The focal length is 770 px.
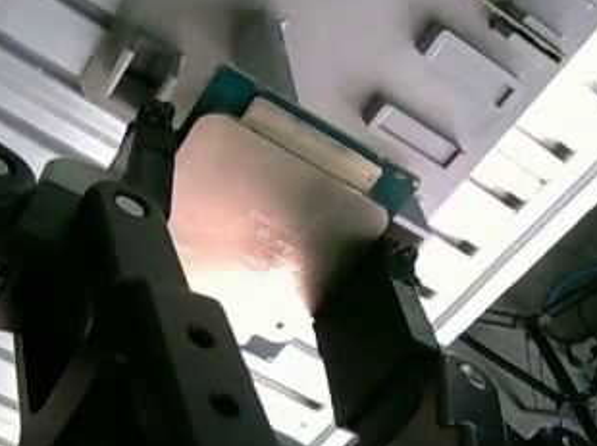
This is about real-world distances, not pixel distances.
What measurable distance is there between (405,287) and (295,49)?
11.54 inches

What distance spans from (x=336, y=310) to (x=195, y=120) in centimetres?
4.7

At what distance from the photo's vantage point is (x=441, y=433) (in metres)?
0.104

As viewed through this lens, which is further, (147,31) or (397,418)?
(147,31)

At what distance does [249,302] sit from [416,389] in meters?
0.043

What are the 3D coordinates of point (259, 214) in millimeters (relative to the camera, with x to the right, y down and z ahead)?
(-8, -2, 144)

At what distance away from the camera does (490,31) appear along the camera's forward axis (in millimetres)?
421

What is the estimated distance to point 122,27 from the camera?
1.316 feet

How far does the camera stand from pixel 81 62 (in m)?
0.414

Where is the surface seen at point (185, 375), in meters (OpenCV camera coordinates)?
(-0.012, 0.016, 0.077)

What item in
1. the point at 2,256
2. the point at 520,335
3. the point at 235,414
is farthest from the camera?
the point at 520,335

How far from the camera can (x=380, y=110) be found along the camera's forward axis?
1.393ft

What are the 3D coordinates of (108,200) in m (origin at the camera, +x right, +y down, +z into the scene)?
(-0.026, -0.003, 0.105)

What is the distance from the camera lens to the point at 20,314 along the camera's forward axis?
0.339 feet

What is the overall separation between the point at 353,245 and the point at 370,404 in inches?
1.27

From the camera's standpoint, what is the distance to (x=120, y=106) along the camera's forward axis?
0.422 metres

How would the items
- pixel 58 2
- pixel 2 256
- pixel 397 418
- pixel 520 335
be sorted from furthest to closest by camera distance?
pixel 520 335 → pixel 58 2 → pixel 397 418 → pixel 2 256

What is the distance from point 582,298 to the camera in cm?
151.4

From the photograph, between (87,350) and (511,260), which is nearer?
(87,350)

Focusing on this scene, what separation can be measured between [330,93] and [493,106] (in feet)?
0.295

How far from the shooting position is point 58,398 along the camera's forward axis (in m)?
0.094

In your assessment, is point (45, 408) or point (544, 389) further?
point (544, 389)

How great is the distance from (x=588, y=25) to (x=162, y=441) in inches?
16.04
